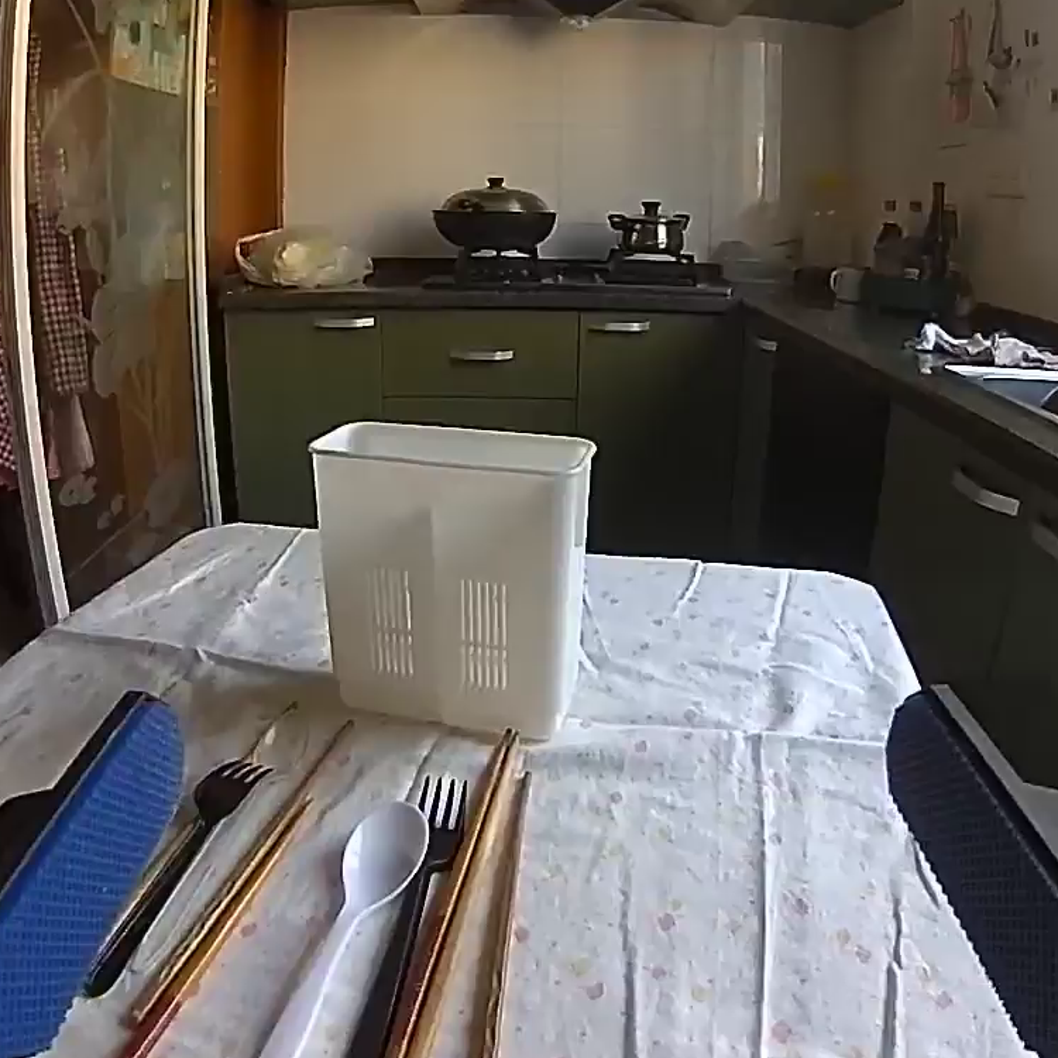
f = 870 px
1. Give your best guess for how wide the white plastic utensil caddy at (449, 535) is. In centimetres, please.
14.0 centimetres
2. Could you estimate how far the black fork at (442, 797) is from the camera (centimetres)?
40.6 centimetres
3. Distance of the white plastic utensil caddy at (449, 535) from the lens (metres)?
0.433 metres
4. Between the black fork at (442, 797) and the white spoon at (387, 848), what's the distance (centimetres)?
4.7 centimetres
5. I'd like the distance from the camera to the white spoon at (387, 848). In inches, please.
14.4 inches
